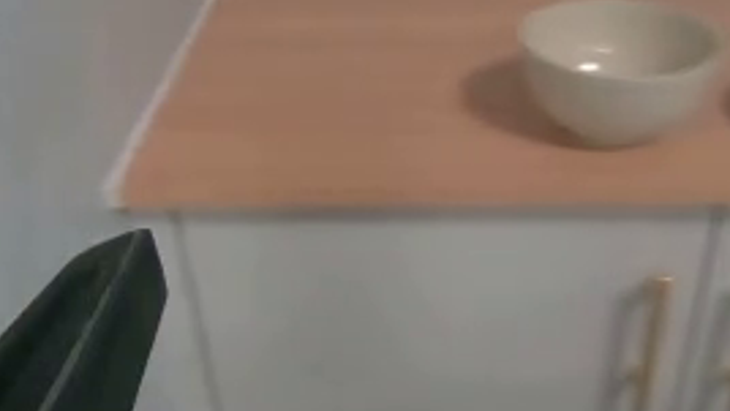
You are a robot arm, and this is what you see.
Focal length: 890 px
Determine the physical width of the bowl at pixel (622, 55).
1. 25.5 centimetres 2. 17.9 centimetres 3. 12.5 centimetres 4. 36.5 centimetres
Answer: 3
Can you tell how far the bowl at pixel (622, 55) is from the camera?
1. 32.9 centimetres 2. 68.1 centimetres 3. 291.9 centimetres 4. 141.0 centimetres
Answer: 2
